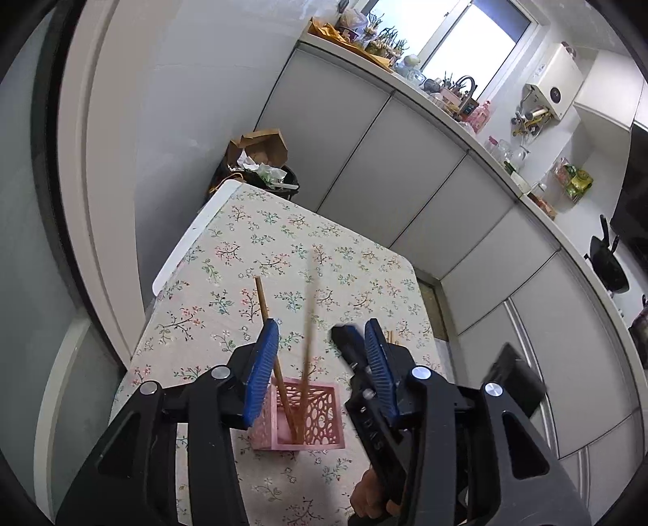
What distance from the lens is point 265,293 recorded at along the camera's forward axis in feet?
1.36

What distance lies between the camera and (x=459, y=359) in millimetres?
973

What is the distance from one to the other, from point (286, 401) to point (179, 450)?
0.487 ft

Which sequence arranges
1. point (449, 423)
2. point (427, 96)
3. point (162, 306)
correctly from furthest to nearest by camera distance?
1. point (427, 96)
2. point (162, 306)
3. point (449, 423)

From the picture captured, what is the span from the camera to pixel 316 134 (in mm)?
871

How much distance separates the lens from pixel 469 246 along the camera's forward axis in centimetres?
115.0

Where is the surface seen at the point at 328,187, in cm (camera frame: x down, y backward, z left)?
(-32.6, -102.0, -1.8)

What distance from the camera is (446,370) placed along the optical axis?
976mm

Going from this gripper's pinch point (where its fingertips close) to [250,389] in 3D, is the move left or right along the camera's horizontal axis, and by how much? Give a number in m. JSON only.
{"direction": "left", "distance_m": 0.024}

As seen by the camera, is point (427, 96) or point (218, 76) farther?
point (427, 96)

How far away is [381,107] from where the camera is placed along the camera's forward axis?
77.9cm

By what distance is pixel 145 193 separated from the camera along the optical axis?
359 mm

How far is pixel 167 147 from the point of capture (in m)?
0.36

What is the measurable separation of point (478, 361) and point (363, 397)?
3.371 ft

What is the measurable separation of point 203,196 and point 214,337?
1.825 feet

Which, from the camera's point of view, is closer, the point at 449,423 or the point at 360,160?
the point at 449,423

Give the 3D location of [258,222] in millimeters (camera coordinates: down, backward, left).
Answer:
(-91, -520, 140)

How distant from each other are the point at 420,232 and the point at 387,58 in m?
1.04

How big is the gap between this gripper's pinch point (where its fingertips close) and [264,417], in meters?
0.16

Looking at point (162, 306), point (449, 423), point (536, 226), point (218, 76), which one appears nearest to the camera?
point (449, 423)

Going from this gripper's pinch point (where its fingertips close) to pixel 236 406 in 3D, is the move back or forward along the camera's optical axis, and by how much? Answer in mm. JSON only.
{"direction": "back", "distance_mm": 66}

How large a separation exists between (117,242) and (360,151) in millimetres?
925

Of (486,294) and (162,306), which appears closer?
(162,306)

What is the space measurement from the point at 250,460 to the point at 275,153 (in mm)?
852

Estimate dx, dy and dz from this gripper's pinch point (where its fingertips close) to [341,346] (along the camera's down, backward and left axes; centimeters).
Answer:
(2.9, -5.9, -1.4)

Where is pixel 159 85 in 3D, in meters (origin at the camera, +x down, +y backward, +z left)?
(-0.256, -0.227, 0.235)

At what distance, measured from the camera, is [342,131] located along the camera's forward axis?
85.8cm
